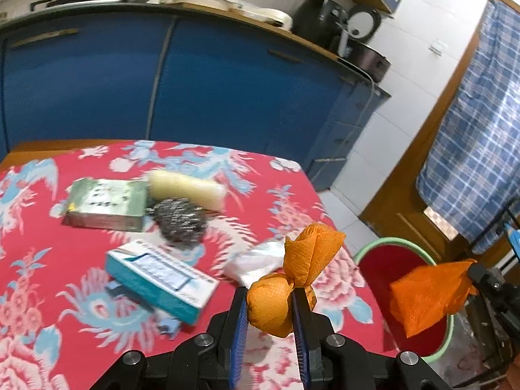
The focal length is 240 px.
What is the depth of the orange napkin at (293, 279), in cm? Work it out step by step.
Actual size: about 6.7 cm
Opposite edges: (258, 329), (332, 228)
Size in the image = sqrt((332 - 258)^2 + (329 - 228)^2) = 125 px
Depth = focal length * actual size / size in the image = 240 * 6.7 / 125 = 12.9 cm
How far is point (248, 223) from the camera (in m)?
0.30
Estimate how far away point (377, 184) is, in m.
1.40
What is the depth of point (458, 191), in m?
1.02
